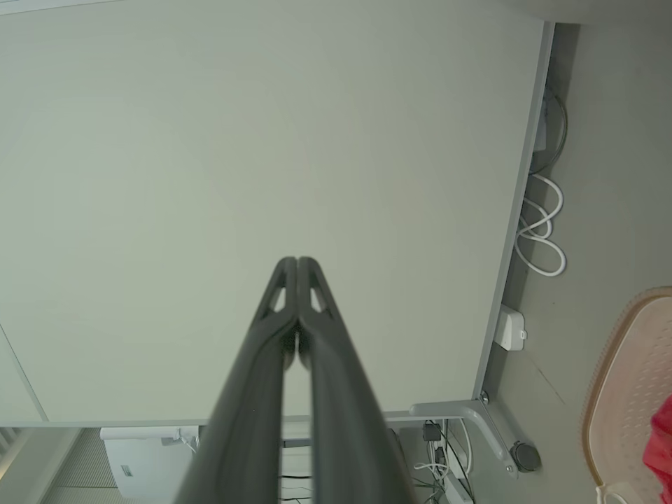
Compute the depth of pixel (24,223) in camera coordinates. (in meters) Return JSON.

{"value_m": 0.605}

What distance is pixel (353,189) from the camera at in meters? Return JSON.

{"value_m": 0.660}

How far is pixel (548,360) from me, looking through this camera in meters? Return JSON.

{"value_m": 0.761}

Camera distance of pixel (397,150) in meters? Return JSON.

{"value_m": 0.638}

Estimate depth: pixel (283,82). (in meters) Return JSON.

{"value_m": 0.565}

